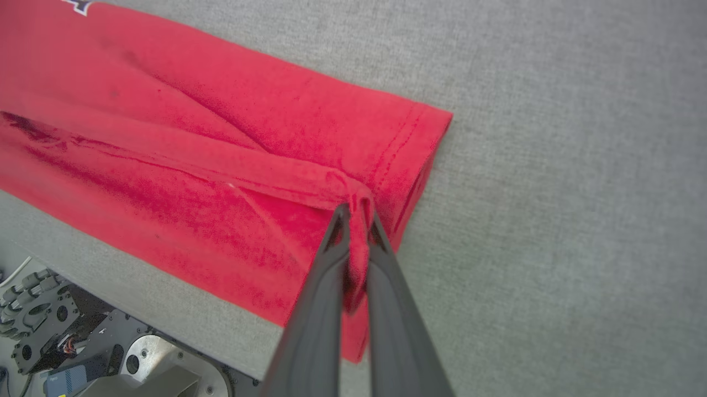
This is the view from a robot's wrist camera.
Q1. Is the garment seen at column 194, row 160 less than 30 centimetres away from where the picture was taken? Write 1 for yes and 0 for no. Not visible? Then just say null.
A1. 1.

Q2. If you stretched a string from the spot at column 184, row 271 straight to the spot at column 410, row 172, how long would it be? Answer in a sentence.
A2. Measured in 3D, the distance from the spot at column 184, row 271 to the spot at column 410, row 172 is 14.0 centimetres.

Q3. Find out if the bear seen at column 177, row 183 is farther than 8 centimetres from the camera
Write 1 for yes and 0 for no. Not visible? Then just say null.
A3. null

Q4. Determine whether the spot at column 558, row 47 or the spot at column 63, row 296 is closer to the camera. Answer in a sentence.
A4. Between the spot at column 558, row 47 and the spot at column 63, row 296, the lens is nearest to the spot at column 558, row 47.

